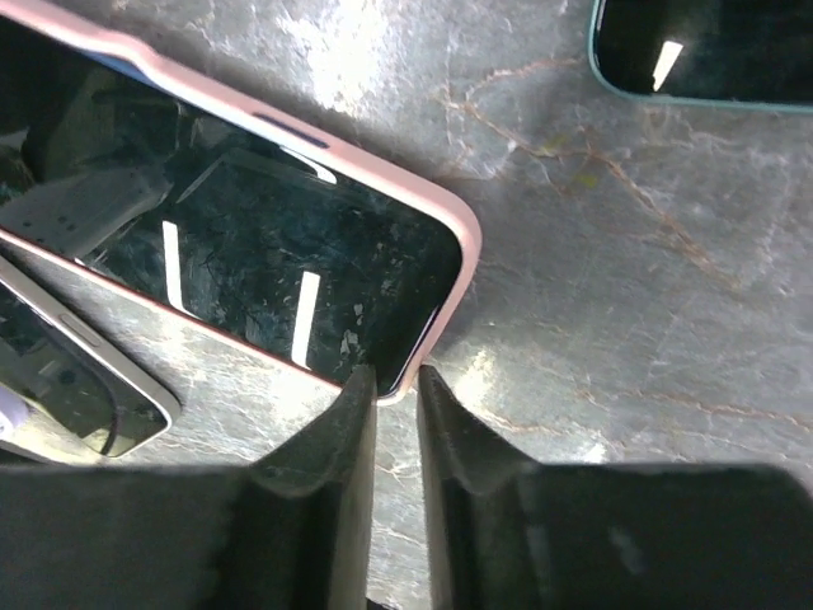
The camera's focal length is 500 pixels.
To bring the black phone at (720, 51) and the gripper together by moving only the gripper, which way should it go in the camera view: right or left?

right

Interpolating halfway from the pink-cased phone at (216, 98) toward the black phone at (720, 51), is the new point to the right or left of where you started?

right

